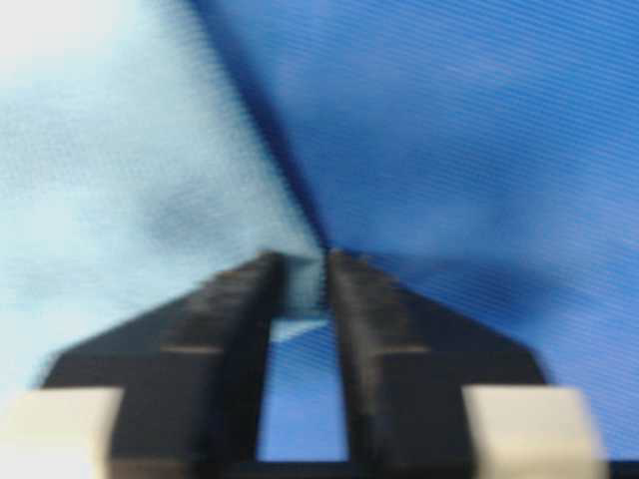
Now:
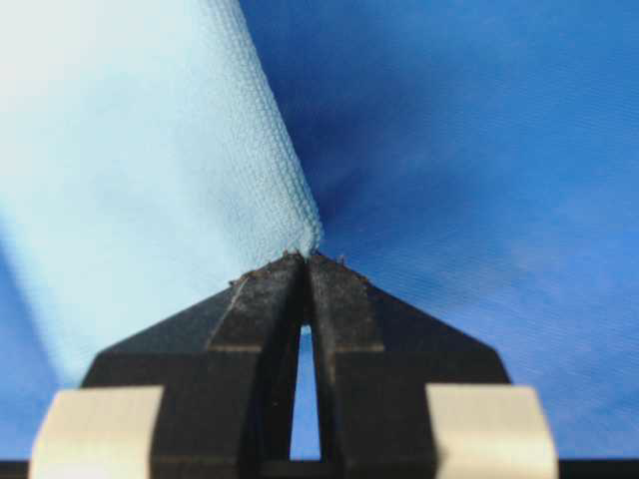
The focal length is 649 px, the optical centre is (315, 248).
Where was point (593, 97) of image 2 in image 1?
out of view
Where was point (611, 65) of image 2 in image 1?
out of view
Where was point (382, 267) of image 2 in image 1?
[425, 229]
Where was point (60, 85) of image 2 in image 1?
out of view
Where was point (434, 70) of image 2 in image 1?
out of view
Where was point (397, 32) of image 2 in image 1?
out of view
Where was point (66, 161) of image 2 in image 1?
out of view
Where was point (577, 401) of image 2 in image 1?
out of view
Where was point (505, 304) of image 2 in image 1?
[606, 291]
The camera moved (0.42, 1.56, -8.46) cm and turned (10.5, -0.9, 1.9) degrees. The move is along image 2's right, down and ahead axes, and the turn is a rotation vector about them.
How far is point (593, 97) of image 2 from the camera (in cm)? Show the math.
In image 1: out of view, so can't triangulate
Depth ≈ 23.5 cm
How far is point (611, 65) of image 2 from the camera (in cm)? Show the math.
In image 1: out of view, so can't triangulate
Depth ≈ 23.6 cm
